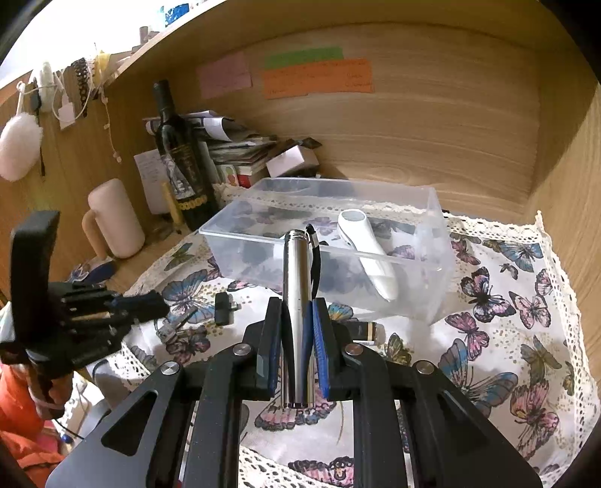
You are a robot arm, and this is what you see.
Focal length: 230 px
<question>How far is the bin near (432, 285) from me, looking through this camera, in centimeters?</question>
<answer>The range from the camera to the bin near (432, 285) is 16.6 centimeters.</answer>
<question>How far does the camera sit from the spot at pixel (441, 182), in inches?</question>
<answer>Relative to the camera, the spot at pixel (441, 182) sits at a depth of 13.5 inches.</answer>
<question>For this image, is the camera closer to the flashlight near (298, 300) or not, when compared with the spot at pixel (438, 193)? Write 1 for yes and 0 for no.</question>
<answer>1</answer>
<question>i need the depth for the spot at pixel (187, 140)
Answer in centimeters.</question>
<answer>The camera sees the spot at pixel (187, 140) at a depth of 32.8 centimeters.</answer>
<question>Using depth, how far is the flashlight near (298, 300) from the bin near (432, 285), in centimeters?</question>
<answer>The real-world distance between the flashlight near (298, 300) and the bin near (432, 285) is approximately 12.4 centimeters.</answer>
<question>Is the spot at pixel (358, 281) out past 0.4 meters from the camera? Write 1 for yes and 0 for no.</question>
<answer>0</answer>
